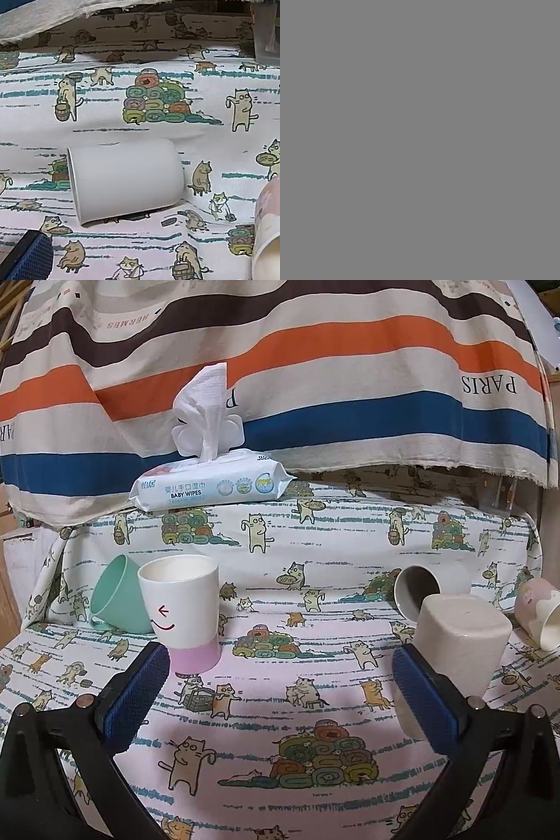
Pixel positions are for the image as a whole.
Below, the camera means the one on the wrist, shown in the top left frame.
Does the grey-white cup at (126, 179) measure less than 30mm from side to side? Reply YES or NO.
NO

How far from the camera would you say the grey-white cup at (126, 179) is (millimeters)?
302mm

